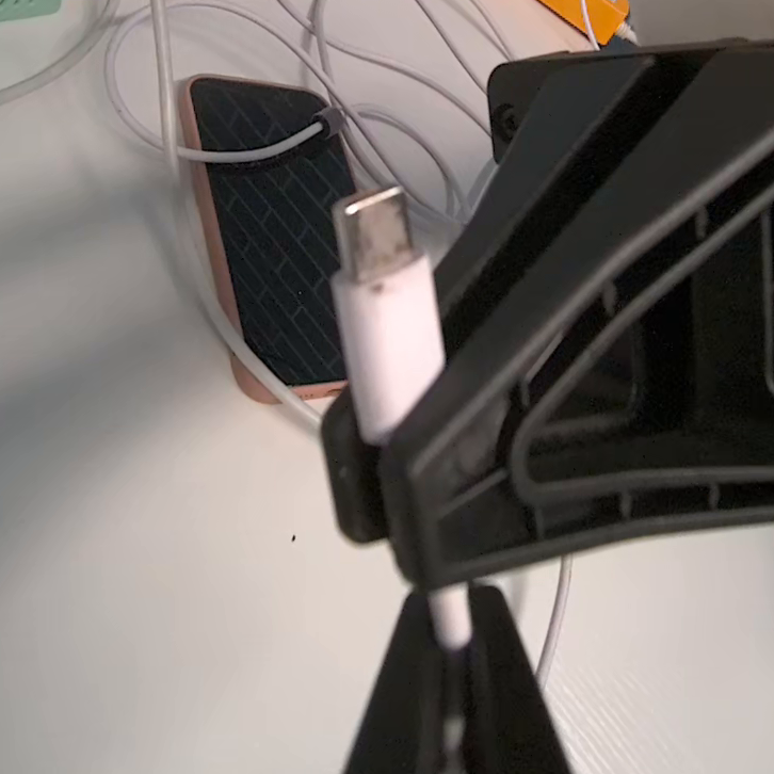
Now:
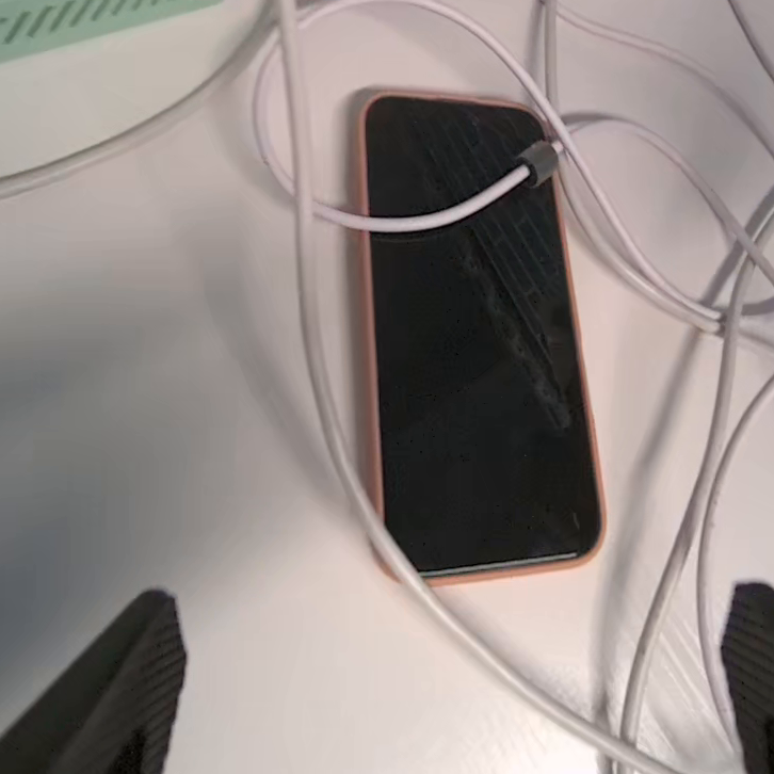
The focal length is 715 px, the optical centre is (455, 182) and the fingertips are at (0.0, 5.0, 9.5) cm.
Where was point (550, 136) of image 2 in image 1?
[334, 106]
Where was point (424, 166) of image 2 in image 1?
[241, 124]
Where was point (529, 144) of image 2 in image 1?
[320, 109]
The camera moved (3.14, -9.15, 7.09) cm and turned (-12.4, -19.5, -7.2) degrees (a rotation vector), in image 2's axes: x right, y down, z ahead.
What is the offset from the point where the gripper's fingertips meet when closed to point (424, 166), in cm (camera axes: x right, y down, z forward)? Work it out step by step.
Match in image 1: (241, 124)
Lens distortion: small
Corrected for the turn = (241, 124) rotated by (12.4, 19.5, 7.2) degrees = (506, -44)
Disparity in y = -44 - 166 = -210 px
Pixels from centre = -44 - 182 = -226 px
Depth = (focal length * move down - pixels from centre * move ahead) / disparity = (715 * (-9.15) - (-226) * 7.09) / (-210) = (-6542.25 - (-1602.34)) / (-210) = -4939.91 / (-210) = 23.5 cm
Right of the camera = (x - centre x) * depth / focal length = (424 - 455) * 23.5 / 715 = -1.0 cm
Down from the camera = (y - centre y) * depth / focal length = (166 - 182) * 23.5 / 715 = -0.5 cm
From the fingertips = (right, down, depth) - fingertips = (-1.0, -0.5, 23.5) - (0.0, 5.0, 9.5) = (-1.0, -5.5, 14.0) cm
If I closed now, would that point be between the fingertips? no
